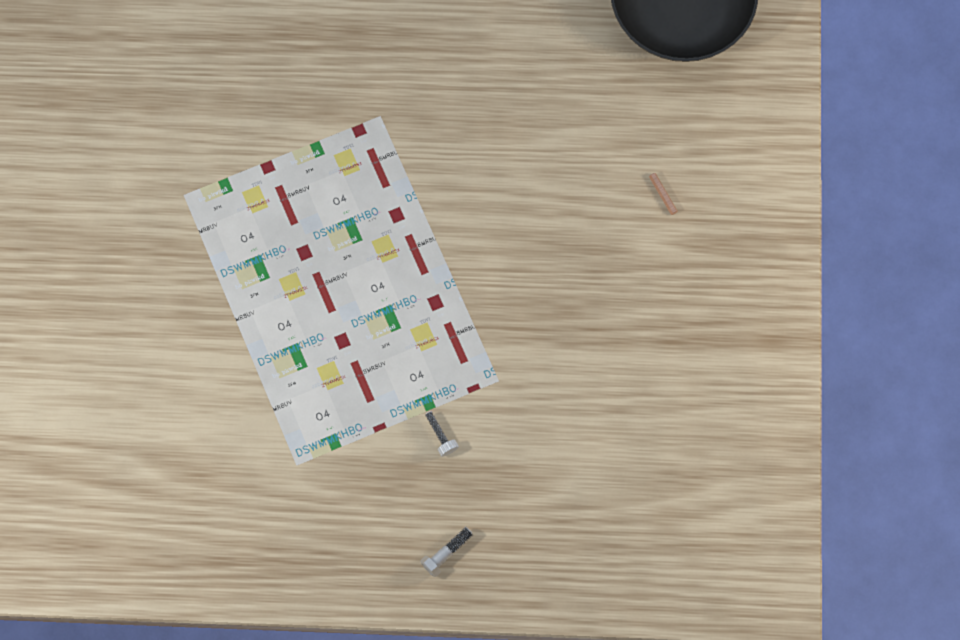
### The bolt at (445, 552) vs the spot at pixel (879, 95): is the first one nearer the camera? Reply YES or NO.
YES

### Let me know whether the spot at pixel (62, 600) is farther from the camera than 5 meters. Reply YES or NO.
NO

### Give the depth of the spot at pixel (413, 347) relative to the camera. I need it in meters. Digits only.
2.27

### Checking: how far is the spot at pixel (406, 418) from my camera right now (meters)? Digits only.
2.25

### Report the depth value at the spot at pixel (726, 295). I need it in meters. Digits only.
2.29

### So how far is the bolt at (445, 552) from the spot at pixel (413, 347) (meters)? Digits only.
0.21

